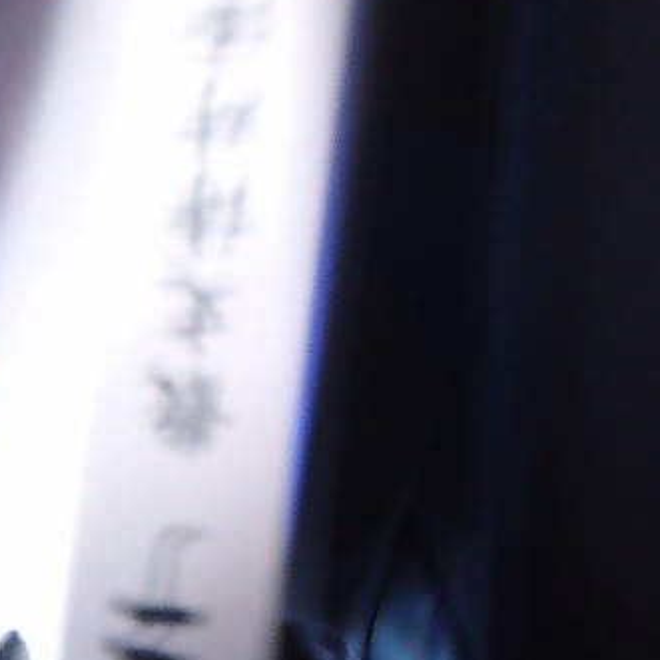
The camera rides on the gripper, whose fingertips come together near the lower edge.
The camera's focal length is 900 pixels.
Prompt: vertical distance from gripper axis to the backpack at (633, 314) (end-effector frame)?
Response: up 0.020 m

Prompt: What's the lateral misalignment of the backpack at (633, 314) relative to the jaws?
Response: right 0.056 m

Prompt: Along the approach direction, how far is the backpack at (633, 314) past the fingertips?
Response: ~0.033 m

